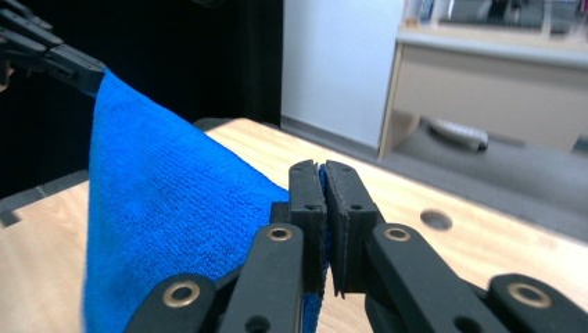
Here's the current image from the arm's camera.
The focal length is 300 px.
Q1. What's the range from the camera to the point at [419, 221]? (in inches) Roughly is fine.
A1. Roughly 19 inches.

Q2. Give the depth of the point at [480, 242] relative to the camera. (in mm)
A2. Maybe 453 millimetres.

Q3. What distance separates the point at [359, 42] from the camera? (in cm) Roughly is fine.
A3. Approximately 160 centimetres.

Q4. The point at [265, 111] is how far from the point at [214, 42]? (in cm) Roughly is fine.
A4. My estimate is 48 centimetres.

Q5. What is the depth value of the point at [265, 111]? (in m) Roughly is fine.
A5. Approximately 1.82 metres.

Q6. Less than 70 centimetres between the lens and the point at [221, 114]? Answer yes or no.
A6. no

